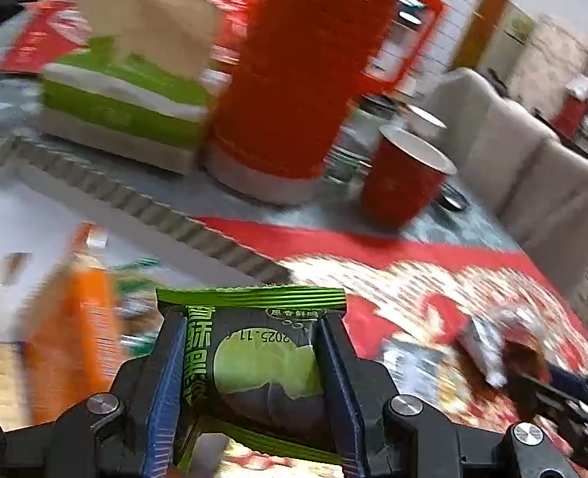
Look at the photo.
[request] Determine whether the spot at (221, 126) or the spot at (416, 351) is closer to the camera.
(A) the spot at (416, 351) (B) the spot at (221, 126)
[reply] A
[request] What distance separates the spot at (30, 76) from the camera?
(A) 11 in (B) 16 in
[reply] B
[request] Quick one: depth of the spot at (541, 367)?
(A) 48 in (B) 27 in (C) 9 in (D) 16 in
[reply] C
[request] Please report the distance between the lens and the spot at (439, 42).
(A) 521 in (B) 124 in (C) 255 in (D) 61 in
[reply] B
[request] Which has the larger depth value, the spot at (423, 118) or the spot at (154, 459)?
(A) the spot at (154, 459) (B) the spot at (423, 118)
[reply] B
[request] Judging from the image, how far is the spot at (30, 76) from the spot at (423, 118)?
(A) 39 in (B) 19 in (C) 82 in (D) 171 in
[reply] B
